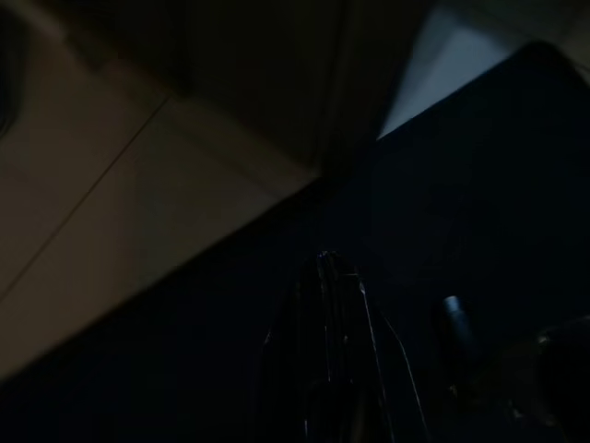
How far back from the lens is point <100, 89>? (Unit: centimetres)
79.7 cm
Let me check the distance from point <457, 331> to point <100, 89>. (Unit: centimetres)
84.7 cm
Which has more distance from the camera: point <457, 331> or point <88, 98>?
point <88, 98>
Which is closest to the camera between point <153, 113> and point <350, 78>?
point <350, 78>
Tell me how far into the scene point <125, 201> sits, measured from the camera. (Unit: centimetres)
75.0 cm
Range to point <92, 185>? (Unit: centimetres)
75.9 cm
